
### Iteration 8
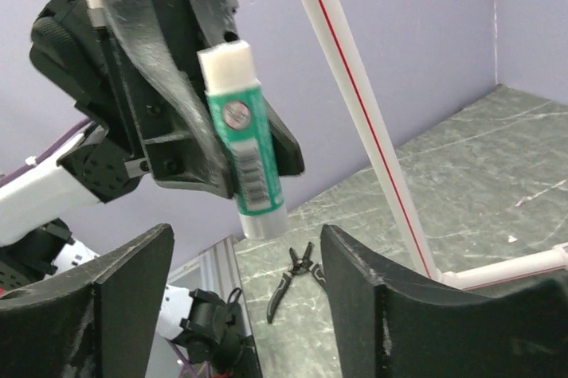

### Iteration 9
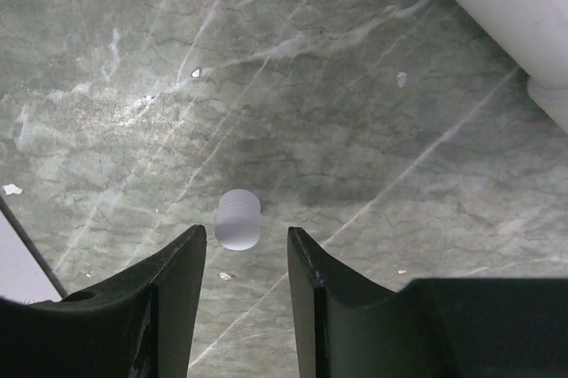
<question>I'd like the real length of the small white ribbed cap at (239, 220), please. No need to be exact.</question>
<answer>around 28mm</answer>
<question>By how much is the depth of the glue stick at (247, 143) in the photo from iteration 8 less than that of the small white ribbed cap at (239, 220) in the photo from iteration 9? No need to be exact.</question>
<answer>21mm</answer>
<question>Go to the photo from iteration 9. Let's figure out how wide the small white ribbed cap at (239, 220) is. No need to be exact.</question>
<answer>around 20mm</answer>
